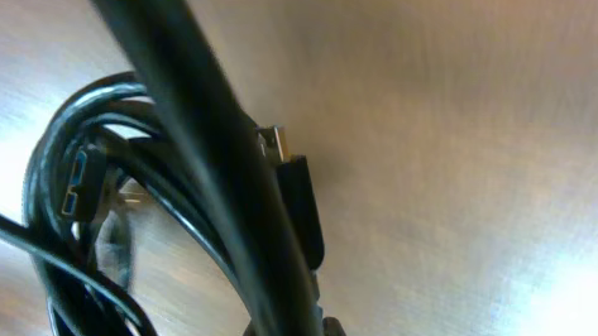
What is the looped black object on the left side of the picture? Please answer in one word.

Cable

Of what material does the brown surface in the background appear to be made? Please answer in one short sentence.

The brown surface appears to be made of wood.

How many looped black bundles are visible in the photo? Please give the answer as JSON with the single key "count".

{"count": 1}

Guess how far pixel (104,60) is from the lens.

182 millimetres

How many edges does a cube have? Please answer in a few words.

Twelve edges

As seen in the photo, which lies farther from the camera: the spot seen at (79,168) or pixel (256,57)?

pixel (256,57)

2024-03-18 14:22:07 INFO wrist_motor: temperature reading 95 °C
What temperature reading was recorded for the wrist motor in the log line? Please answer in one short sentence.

The recorded wrist motor temperature was 95 °C.

